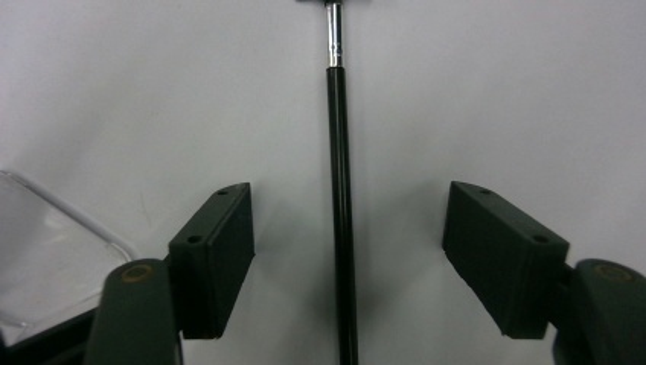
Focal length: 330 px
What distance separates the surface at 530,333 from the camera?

About 6.8 centimeters from the camera.

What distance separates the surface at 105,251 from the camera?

About 10.8 centimeters from the camera.

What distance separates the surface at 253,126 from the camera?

About 10.7 centimeters from the camera.

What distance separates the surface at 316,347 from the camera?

About 10.7 centimeters from the camera.

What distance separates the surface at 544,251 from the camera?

About 6.3 centimeters from the camera.

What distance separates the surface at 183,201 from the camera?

About 10.8 centimeters from the camera.

